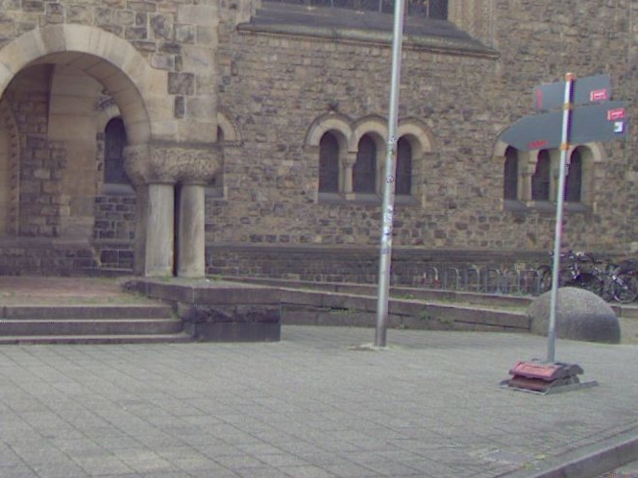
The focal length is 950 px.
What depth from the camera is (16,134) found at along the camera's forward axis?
17.2 m

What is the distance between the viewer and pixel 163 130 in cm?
1307

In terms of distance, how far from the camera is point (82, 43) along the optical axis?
1243 centimetres

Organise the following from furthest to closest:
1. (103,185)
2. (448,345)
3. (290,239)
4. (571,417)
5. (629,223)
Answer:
(629,223), (290,239), (103,185), (448,345), (571,417)

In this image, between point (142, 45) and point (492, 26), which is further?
point (492, 26)

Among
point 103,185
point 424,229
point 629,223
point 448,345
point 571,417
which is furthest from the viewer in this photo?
point 629,223

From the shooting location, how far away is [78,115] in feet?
58.6

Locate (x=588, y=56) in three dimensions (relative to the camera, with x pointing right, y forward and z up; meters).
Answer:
(6.59, 26.89, 4.50)

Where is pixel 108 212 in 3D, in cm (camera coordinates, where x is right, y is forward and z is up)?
(-444, 1998, 55)

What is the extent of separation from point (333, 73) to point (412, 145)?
2.91 m

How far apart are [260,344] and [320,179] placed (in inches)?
461

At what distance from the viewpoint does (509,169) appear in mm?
26192

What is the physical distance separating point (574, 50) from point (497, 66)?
2.38 metres

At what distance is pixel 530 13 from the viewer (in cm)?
2588

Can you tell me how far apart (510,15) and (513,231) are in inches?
203

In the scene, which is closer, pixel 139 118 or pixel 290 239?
pixel 139 118

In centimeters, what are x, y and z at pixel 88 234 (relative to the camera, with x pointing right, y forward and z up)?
(-439, 1803, 9)

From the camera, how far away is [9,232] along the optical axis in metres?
17.2

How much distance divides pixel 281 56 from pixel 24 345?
13.3 m

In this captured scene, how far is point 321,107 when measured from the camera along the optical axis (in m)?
22.8

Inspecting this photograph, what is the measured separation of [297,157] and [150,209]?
9.44 metres

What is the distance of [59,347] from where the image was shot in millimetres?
10117

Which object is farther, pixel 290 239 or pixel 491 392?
pixel 290 239
